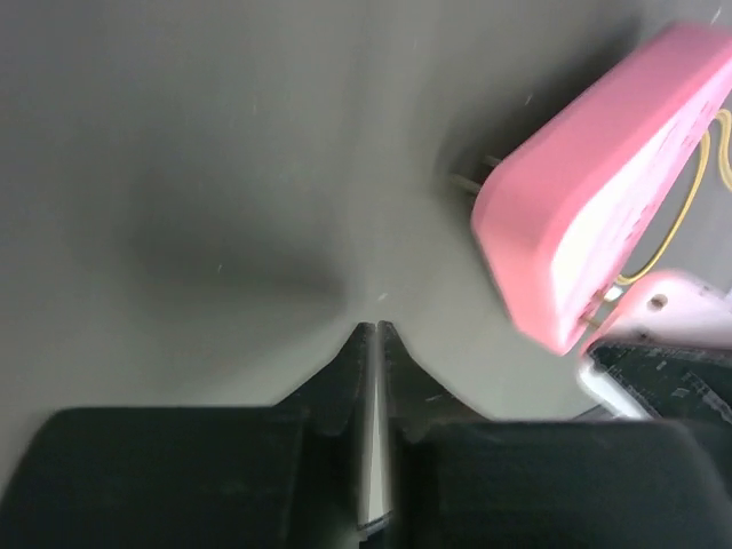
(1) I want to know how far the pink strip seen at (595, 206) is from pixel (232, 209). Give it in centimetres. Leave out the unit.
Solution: 10.4
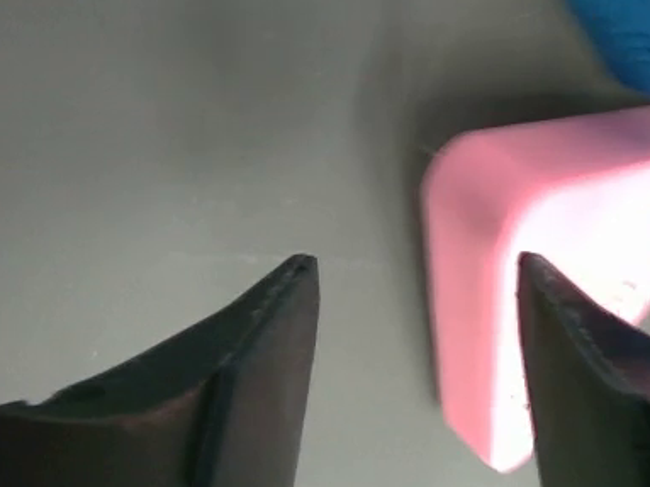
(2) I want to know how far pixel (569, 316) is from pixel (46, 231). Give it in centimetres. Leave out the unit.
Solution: 11.8
